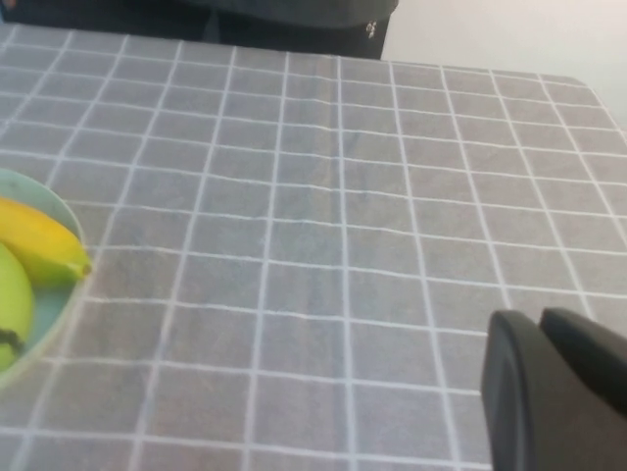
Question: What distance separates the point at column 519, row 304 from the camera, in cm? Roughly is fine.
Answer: 35 centimeters, roughly.

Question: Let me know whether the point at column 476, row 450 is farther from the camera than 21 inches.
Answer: nope

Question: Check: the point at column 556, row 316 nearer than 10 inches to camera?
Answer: yep

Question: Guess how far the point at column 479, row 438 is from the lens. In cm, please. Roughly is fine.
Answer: It's roughly 28 centimeters from the lens.

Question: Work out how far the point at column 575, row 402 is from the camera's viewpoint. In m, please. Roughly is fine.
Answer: Roughly 0.08 meters from the viewpoint.

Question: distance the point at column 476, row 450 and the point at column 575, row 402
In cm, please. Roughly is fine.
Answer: roughly 21 centimeters

